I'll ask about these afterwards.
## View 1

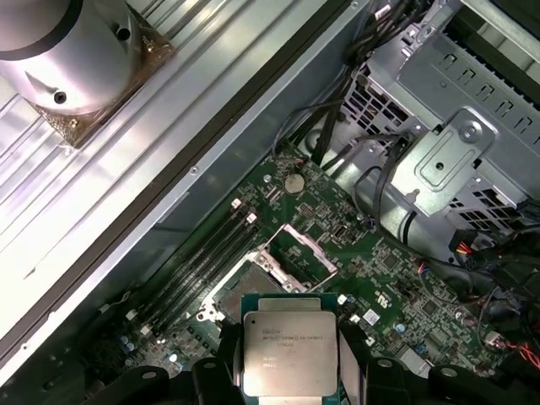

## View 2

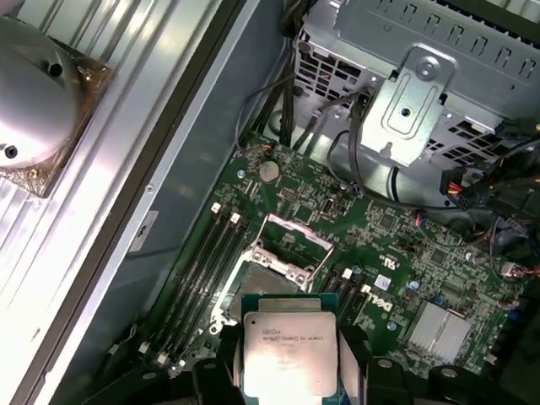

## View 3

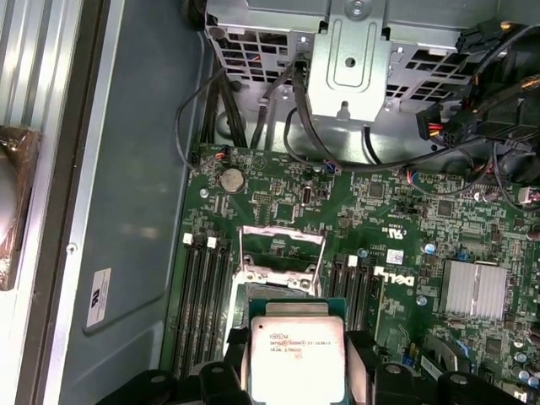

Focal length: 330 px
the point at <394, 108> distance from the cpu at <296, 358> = 23.9 centimeters
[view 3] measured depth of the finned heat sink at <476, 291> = 26.3 centimeters
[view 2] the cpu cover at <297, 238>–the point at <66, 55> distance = 31.0 centimeters
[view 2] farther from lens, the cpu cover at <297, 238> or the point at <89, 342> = the cpu cover at <297, 238>
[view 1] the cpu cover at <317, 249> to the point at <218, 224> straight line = 10.1 centimeters
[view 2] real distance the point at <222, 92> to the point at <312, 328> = 15.1 centimeters
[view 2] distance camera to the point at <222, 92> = 21.2 centimeters
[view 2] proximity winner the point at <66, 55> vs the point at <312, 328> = the point at <312, 328>
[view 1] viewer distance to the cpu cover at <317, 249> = 33.2 centimeters
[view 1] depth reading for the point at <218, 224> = 33.2 centimeters
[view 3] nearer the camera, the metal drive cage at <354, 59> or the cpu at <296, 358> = the cpu
